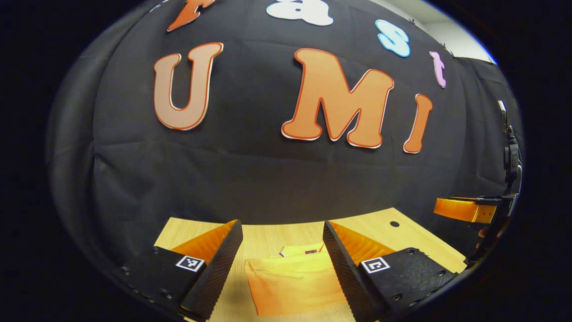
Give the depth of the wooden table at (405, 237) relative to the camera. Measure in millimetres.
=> 497 millimetres.
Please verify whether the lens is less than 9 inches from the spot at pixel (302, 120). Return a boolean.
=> False
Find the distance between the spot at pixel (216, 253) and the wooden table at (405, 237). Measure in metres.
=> 0.79 metres.
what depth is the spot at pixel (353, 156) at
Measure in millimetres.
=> 556 millimetres.
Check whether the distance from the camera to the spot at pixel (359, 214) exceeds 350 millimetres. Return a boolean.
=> True
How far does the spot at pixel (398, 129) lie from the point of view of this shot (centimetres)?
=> 55 centimetres.
